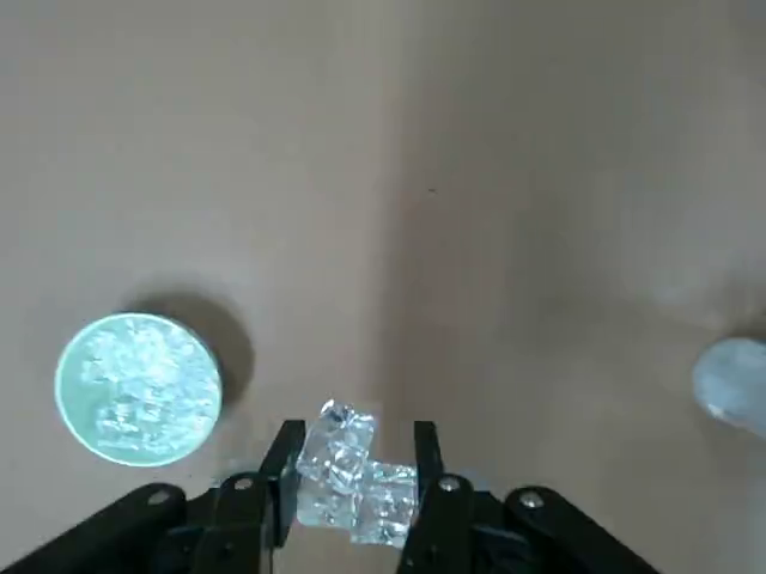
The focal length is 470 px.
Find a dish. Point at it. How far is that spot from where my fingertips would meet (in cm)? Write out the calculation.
Where the fingertips would meet: pixel (360, 444), depth: about 15.6 cm
Dish: pixel (138, 388), depth: about 40.7 cm
Ahead = object depth - fingertip depth = 40.7 - 15.6 = 25.1 cm
Right of the fingertips: about -20.9 cm
Down from the fingertips: about 3.3 cm
Total distance = sqrt(ahead^2 + right^2 + down^2) = sqrt(25.1^2 + (-20.9)^2 + 3.3^2) = 32.8 cm
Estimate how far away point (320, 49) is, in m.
0.41
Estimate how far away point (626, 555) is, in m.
0.08
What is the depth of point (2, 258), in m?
0.42
